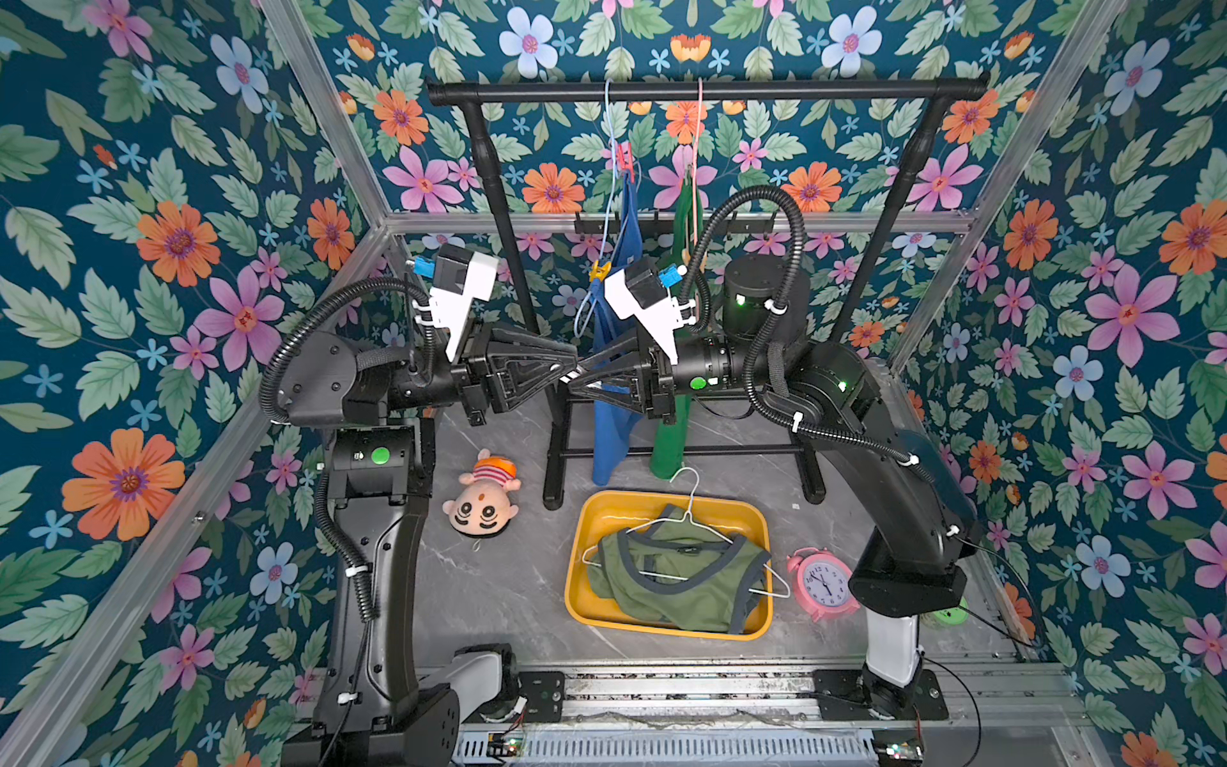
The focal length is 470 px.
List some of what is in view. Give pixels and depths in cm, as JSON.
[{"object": "pink clothespin on blue top", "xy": [625, 151], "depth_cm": 85.7}]
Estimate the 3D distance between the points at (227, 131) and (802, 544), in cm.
111.3
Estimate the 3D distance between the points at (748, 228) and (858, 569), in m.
0.673
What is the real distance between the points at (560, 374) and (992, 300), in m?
0.926
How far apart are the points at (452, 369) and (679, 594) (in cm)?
57.4
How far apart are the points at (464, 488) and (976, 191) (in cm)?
115.9
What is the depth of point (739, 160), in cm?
87.0
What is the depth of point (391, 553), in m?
0.396
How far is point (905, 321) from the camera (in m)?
1.168
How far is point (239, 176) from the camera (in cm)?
64.6
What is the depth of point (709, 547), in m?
0.837
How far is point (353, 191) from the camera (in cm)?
88.0
